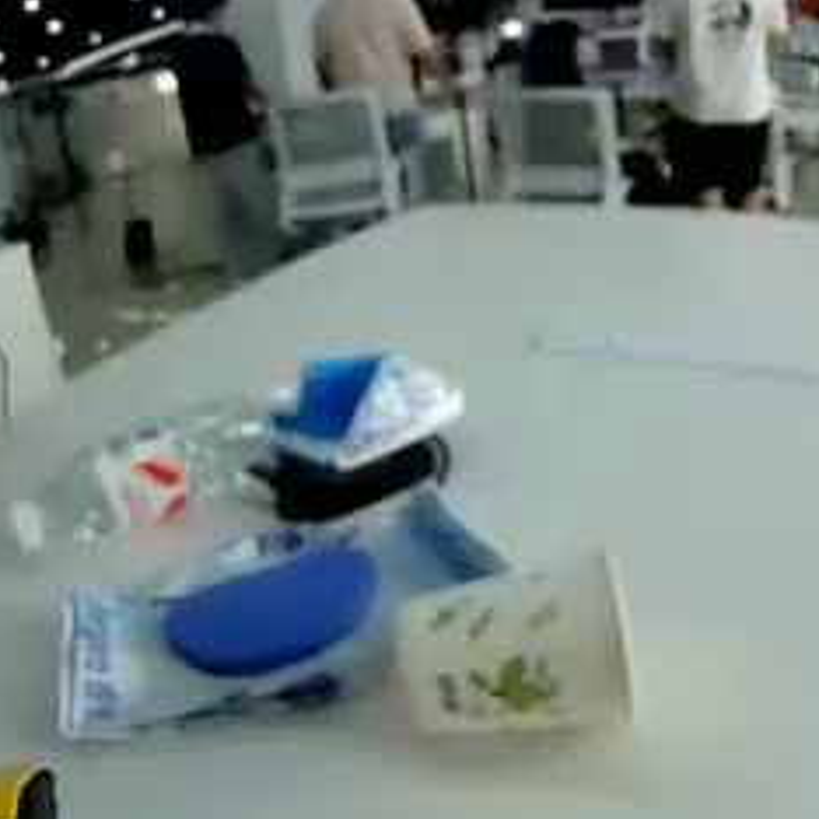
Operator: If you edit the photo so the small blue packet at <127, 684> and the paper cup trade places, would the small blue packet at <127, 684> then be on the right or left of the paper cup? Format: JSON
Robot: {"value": "right"}
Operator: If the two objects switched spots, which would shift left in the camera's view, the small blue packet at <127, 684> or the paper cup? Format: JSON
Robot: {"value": "the paper cup"}
